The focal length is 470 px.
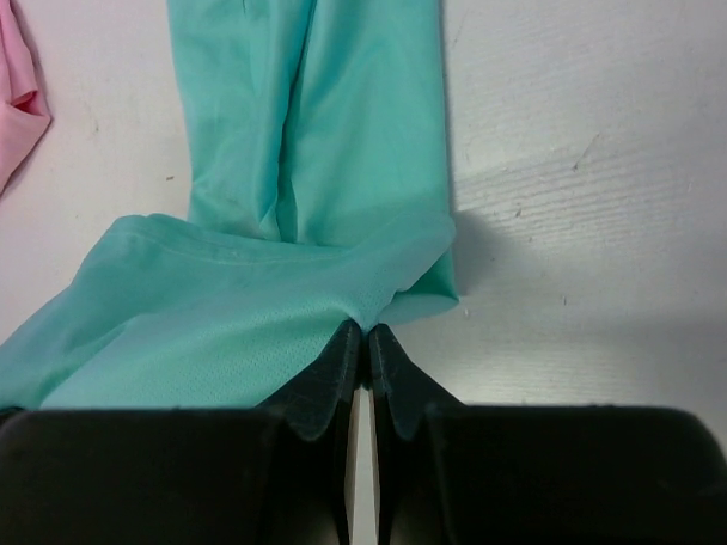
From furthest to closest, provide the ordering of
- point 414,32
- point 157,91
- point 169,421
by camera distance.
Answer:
1. point 157,91
2. point 414,32
3. point 169,421

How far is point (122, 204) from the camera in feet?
1.446

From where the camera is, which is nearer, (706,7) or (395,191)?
(706,7)

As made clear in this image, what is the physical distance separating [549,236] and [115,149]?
0.397 m

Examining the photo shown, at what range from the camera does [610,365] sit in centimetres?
23.2

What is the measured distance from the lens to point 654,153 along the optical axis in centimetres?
21.5

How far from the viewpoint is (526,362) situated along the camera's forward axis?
25.3cm

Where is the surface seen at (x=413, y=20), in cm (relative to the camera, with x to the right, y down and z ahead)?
(2.8, -14.4, 26.6)

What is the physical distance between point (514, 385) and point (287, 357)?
142 mm

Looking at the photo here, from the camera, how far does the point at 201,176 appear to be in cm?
35.8

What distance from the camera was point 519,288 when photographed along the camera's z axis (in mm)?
253

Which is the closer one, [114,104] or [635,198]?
[635,198]

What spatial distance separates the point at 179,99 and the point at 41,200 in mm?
260

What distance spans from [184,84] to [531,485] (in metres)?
0.399

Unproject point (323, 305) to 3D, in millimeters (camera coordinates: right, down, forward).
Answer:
(-13, 11, 159)

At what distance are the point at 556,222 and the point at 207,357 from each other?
0.180 metres

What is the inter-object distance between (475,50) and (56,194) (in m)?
0.467

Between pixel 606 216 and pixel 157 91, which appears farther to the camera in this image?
pixel 157 91

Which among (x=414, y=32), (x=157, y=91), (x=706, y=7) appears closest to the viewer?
(x=706, y=7)

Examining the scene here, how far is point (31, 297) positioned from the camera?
1.812ft

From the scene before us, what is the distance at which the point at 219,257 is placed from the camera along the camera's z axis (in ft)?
0.960

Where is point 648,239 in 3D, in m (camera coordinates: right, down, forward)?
(0.135, -0.016, 0.219)

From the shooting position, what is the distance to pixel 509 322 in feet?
0.842
